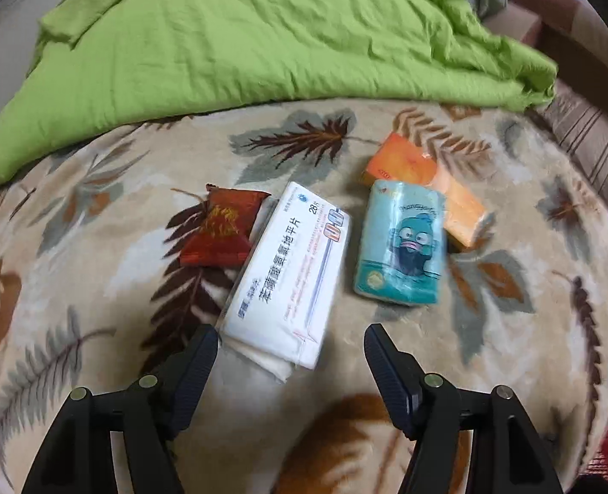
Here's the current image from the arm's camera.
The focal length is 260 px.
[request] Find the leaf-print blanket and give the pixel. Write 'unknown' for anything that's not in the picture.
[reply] (506, 215)
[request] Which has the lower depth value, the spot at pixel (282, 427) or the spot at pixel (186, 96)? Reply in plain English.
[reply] When the spot at pixel (282, 427) and the spot at pixel (186, 96) are compared by distance to the camera, the closer is the spot at pixel (282, 427).
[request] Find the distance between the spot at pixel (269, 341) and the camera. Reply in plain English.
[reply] The spot at pixel (269, 341) sits 0.119 m from the camera.
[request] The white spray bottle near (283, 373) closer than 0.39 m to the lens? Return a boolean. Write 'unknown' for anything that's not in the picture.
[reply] unknown
